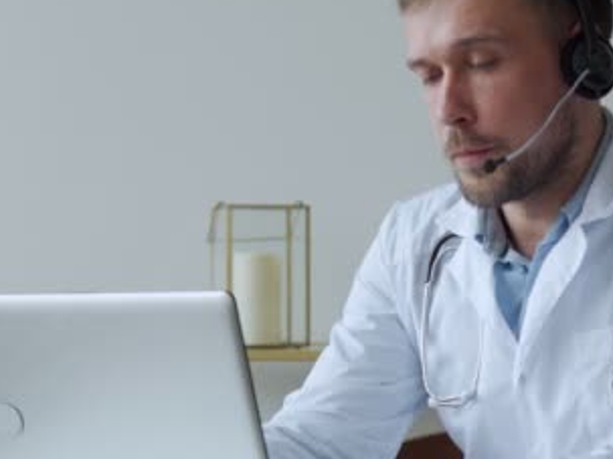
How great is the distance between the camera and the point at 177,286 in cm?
312

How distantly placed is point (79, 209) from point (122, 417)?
196 cm

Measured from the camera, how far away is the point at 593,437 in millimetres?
1820

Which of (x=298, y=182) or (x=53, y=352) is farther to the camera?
(x=298, y=182)

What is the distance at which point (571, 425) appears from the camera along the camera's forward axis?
183 centimetres

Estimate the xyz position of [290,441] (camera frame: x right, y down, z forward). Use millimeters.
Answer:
(-18, 234, 1787)

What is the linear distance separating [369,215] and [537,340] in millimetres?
1281

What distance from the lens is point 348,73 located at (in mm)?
3123

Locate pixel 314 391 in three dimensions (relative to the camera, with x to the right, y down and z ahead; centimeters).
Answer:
(1, 19, 192)

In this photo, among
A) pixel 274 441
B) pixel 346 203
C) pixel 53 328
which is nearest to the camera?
pixel 53 328

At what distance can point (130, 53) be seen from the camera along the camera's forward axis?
10.4 ft

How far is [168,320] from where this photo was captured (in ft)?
3.91

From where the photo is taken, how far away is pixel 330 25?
3.13 m

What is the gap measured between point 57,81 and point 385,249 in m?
1.30

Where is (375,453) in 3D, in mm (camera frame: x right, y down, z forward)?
(82, 267, 1920)

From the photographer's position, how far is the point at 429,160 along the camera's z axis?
122 inches

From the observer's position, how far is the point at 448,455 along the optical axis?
2315 millimetres

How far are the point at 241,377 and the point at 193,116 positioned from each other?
2014 mm

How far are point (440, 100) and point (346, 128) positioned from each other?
1.29 m

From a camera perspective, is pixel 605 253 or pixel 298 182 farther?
pixel 298 182

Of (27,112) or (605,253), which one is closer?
(605,253)

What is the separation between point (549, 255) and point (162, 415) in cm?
76

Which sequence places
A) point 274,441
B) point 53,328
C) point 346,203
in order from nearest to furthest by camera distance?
point 53,328 < point 274,441 < point 346,203
